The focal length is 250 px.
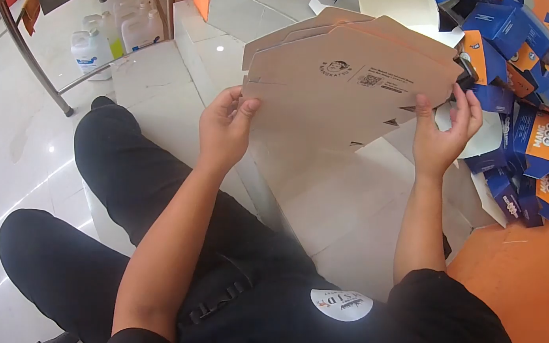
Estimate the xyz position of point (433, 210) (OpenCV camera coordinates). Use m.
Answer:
(0.247, 0.056, 0.318)

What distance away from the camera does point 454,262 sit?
51.8 cm

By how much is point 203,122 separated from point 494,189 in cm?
64.7

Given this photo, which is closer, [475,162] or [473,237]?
[475,162]

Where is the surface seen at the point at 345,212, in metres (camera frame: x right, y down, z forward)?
(0.152, 0.086, 0.505)

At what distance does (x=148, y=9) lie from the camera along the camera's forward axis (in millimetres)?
801

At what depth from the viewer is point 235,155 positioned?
1.106ft

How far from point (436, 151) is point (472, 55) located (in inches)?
12.42

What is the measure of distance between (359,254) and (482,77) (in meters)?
0.489

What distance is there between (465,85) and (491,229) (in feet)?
1.537

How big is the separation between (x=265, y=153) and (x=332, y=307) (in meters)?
0.332

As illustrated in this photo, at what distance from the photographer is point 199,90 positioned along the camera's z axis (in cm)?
68.5

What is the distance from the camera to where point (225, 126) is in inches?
12.87

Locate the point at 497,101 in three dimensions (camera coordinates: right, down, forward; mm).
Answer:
(488, -178, 357)

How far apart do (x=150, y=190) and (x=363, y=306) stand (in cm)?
35.4

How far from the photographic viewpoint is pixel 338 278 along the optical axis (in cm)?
45.1

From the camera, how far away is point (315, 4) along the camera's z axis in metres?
0.484

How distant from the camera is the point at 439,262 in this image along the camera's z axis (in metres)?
0.323

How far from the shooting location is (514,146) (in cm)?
37.0

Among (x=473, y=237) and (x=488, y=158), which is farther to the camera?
(x=473, y=237)
